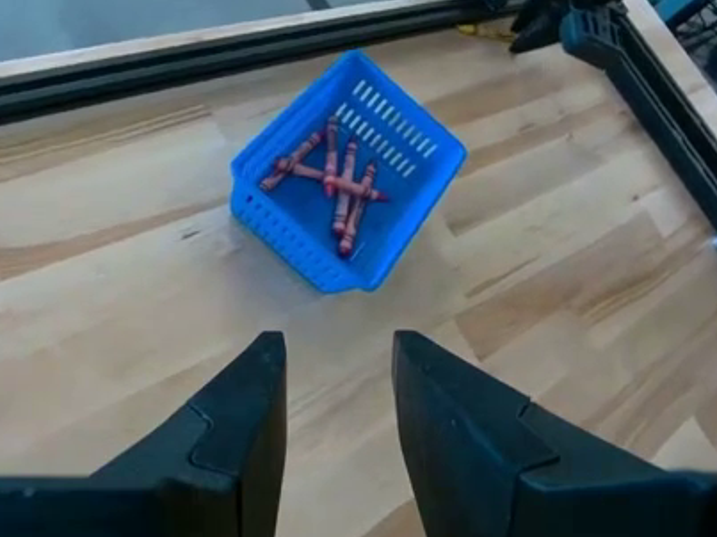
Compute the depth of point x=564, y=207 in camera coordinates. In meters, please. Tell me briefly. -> I'd estimate 0.550 m.
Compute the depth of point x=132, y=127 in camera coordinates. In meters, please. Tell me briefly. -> I'd estimate 0.369 m.
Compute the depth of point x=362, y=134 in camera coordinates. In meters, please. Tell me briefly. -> I'd estimate 0.451 m.
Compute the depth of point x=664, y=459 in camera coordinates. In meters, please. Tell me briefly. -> I'd estimate 0.486 m.
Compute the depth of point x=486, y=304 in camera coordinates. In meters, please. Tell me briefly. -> I'd estimate 0.460 m.
